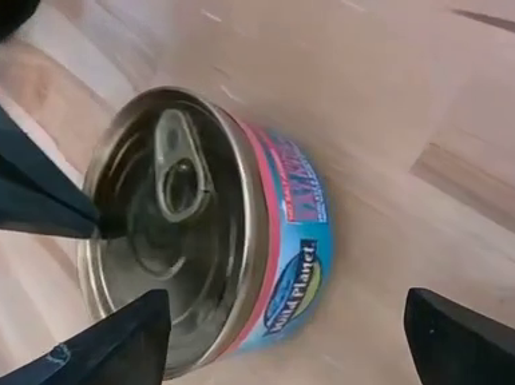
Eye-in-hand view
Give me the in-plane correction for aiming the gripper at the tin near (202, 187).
That's 26mm to the left and 25mm up.
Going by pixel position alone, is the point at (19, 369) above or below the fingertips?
The point at (19, 369) appears below the fingertips in the picture.
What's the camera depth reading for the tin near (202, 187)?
Roughly 127mm from the viewpoint.
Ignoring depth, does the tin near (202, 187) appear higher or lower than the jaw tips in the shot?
In the shot, the tin near (202, 187) appears higher than the jaw tips.
